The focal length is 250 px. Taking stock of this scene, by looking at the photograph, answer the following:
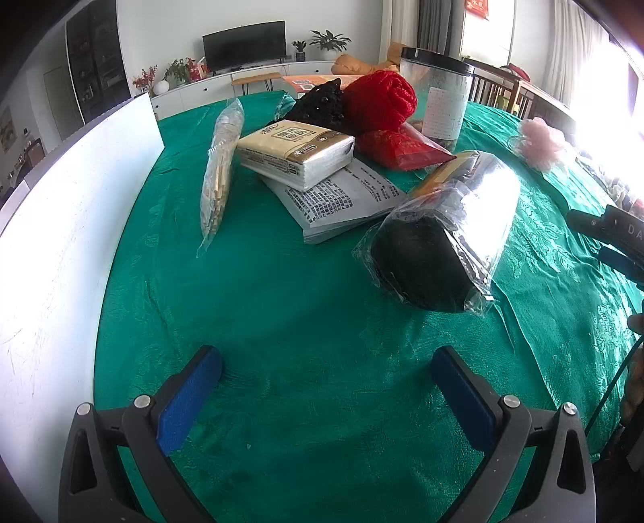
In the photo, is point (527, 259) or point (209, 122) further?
point (209, 122)

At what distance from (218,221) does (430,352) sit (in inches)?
5.78

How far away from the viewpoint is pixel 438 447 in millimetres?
84

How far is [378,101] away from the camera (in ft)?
0.545

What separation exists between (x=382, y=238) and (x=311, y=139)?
0.092 m

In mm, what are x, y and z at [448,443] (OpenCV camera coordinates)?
(57, 77, 84)

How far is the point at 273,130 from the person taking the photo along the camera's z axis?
0.164 meters

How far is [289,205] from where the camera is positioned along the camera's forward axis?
16.5 centimetres

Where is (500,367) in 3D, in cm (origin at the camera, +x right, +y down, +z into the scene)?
(9.6, 5.0, 10.5)

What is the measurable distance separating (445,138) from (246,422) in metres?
0.302

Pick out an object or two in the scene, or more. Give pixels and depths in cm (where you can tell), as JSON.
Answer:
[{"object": "tissue pack", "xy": [296, 151], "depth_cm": 14.0}, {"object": "printed packet", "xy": [342, 201], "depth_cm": 15.1}, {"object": "white box wall", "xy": [60, 225]}, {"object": "red yarn ball", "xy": [380, 101], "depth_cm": 16.5}, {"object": "red pouch", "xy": [399, 149], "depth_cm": 14.6}]

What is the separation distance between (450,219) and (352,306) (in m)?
0.068

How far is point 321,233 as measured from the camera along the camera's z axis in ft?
0.474

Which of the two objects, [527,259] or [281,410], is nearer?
[281,410]

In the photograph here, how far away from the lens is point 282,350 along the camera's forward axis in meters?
0.114

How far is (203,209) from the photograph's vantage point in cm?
13.3

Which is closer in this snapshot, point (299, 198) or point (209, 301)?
point (209, 301)

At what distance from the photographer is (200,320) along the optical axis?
0.402 feet
